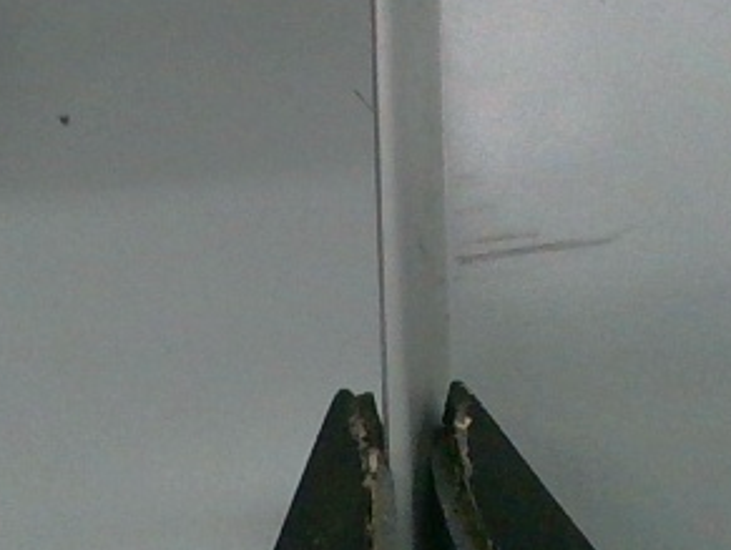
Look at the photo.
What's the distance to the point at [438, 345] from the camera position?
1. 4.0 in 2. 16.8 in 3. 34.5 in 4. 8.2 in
1. 4.0 in
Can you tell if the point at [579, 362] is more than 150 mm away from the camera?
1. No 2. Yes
1. No
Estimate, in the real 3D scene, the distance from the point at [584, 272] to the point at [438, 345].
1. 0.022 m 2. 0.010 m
1. 0.022 m
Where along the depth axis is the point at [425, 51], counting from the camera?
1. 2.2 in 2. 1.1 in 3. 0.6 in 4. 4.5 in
4. 4.5 in
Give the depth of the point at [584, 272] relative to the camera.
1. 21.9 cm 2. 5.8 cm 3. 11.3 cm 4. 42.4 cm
3. 11.3 cm
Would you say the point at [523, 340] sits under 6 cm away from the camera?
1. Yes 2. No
2. No
